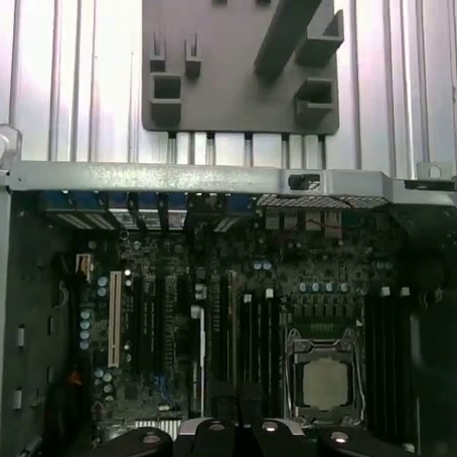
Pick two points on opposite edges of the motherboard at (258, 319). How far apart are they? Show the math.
Physical size ≈ 27.2 cm
Endpoints: (79, 333), (363, 312)
Size in the image = √((363 - 79)² + (333 - 312)²) = 285 px
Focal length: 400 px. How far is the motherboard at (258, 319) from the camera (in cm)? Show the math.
Depth = focal length × physical size / size in the image = 400 × 27.2 / 285 = 38.2 cm
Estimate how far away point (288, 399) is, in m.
0.377
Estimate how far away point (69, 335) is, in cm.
36.1
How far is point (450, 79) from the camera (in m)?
0.447
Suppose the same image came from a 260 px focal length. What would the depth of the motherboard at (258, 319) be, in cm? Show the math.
Depth = focal length × physical size / size in the image = 260 × 27.2 / 285 = 24.8 cm
